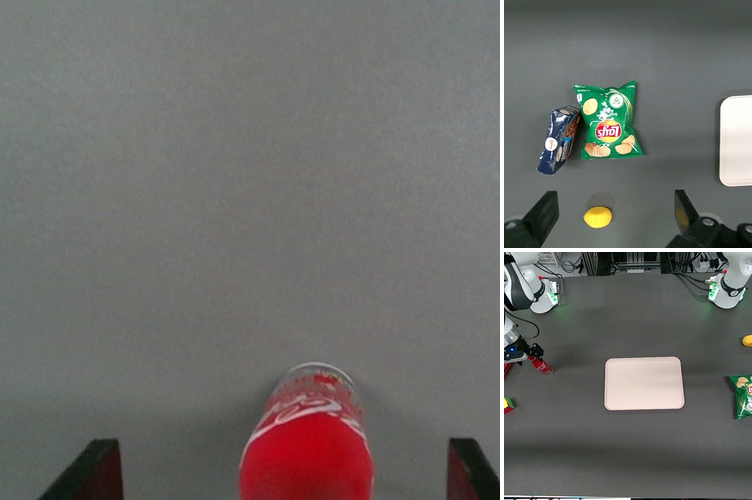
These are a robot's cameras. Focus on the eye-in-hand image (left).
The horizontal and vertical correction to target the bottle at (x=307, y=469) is 0 in to the right and 1 in down.
